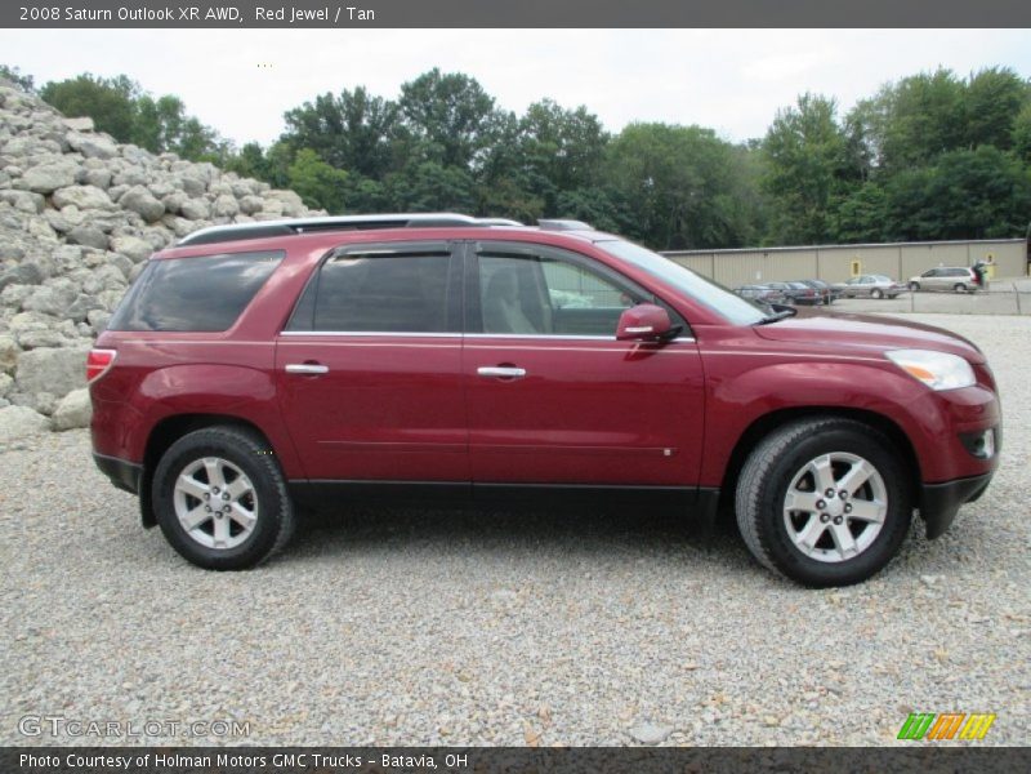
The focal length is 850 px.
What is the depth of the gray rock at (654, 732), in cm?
294.7
